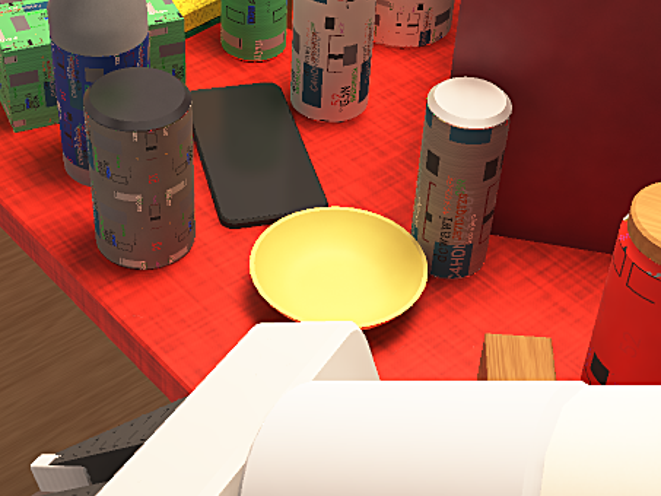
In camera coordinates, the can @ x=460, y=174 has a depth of 30.9 inches.
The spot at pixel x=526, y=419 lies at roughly 9.9 inches from the camera.
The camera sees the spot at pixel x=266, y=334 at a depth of 13.1 inches.
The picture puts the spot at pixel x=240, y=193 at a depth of 35.2 inches.
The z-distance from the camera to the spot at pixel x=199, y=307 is 32.3 inches.
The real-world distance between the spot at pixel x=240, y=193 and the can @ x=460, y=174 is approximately 7.1 inches.
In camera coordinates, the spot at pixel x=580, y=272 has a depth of 34.0 inches.
